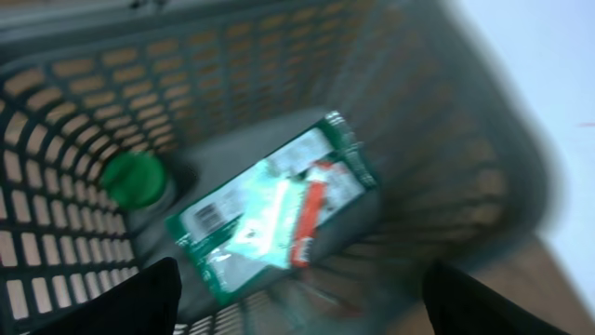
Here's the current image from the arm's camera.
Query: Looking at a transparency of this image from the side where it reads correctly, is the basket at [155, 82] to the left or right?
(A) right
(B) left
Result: B
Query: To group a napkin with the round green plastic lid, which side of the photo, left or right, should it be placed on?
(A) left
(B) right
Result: A
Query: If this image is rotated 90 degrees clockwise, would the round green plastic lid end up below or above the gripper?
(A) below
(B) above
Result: B
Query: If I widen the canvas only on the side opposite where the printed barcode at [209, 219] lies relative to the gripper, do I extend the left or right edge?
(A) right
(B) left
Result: A
